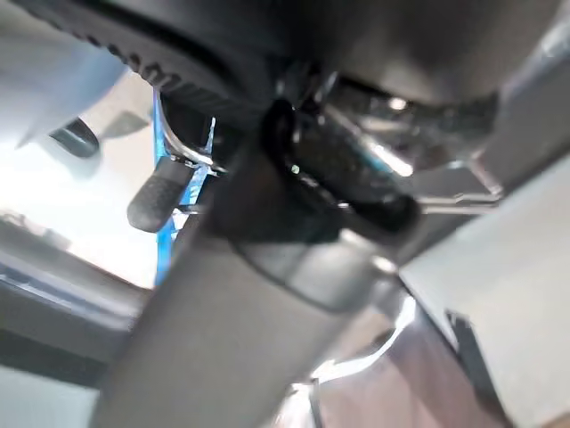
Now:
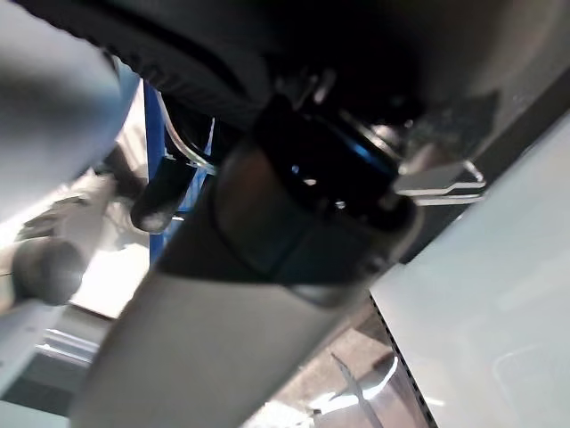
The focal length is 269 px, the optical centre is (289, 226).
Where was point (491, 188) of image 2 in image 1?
[503, 200]
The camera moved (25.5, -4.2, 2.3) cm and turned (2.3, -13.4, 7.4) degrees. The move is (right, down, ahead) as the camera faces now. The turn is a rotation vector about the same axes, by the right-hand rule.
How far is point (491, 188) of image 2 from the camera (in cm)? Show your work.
Same point in image 1: (503, 200)
Lens distortion: small
With the camera's turn undone = (503, 200) rotated by (-2.3, 13.4, -7.4) degrees = (623, 166)
Parallax in x = 623 - 491 = 132 px
Pixels from centre = 623 - 289 = 334 px
Depth = (focal length × move right - pixels from centre × move ahead) / parallax = (269 × 25.5 - 334 × 2.3) / 132 = (6859.5 - 768.2) / 132 = 6091.3 / 132 = 46.1 cm
